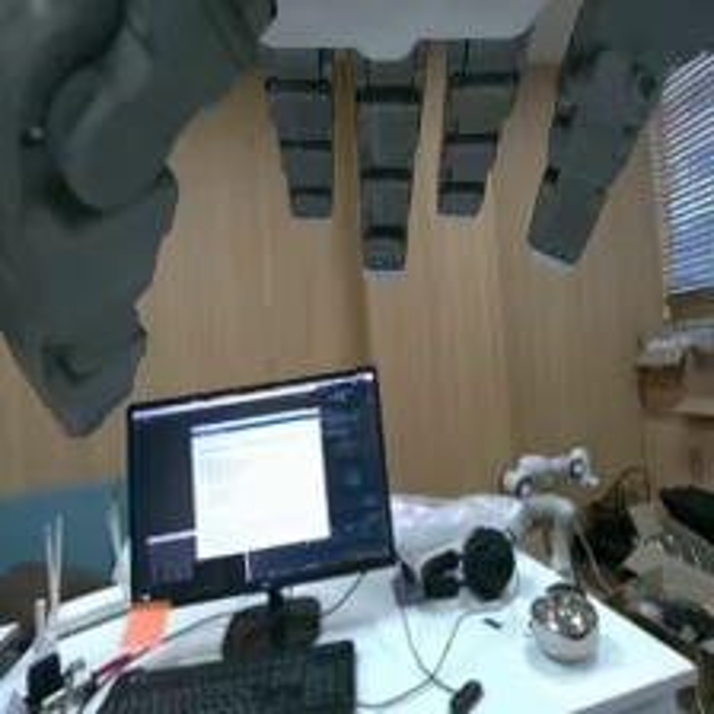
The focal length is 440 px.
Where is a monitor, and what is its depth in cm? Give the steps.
Position in the image: (272, 486)
Endpoints: (133, 504), (387, 479)
Span in the image = √((387 − 133)² + (504 − 479)²) = 255 px
Physical span ≈ 53.6 cm
Depth = focal length × physical span / span in the image = 440 × 53.6 / 255 = 92.5 cm
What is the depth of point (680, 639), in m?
1.754
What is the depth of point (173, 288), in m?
2.537
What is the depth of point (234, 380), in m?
2.575
